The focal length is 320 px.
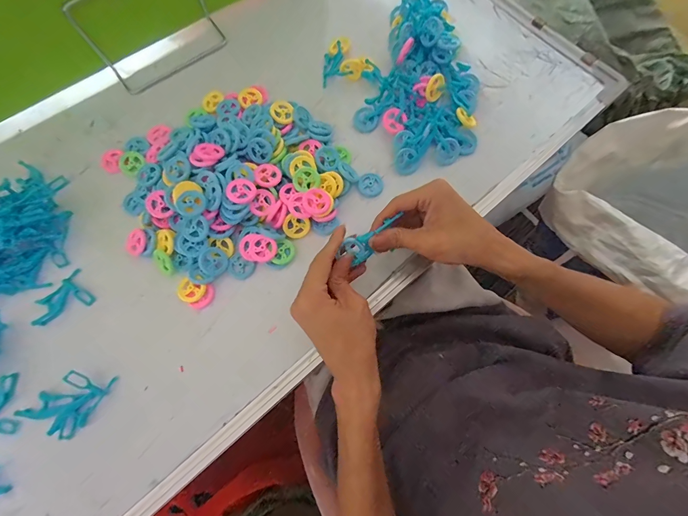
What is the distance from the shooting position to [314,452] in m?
0.483

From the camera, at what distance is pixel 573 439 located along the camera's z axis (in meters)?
0.269

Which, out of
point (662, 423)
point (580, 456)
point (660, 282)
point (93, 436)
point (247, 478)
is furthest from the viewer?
point (247, 478)

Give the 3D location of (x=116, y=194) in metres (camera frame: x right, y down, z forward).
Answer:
(-0.275, -0.078, 0.387)

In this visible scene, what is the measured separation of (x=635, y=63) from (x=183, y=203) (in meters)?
1.121

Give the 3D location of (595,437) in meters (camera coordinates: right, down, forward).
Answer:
(0.203, 0.145, 0.258)

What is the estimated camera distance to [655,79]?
819 mm

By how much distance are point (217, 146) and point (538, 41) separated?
44.1 centimetres

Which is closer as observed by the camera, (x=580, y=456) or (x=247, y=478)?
(x=580, y=456)

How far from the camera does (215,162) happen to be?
352mm

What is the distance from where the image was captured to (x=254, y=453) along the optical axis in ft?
2.015

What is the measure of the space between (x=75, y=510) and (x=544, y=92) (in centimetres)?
68.4

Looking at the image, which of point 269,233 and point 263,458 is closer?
point 269,233

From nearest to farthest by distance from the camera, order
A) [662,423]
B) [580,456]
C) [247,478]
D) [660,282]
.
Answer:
[662,423]
[580,456]
[660,282]
[247,478]

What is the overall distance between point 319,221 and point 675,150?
474 millimetres

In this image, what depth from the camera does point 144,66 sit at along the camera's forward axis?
42.9 cm

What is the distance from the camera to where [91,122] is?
1.340 ft

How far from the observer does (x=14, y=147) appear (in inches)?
15.35

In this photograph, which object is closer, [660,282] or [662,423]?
[662,423]

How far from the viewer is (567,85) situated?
1.343 ft

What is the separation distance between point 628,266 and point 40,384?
2.181ft

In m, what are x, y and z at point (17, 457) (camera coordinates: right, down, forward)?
(-0.311, 0.190, 0.304)

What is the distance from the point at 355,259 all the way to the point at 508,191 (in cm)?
22.2
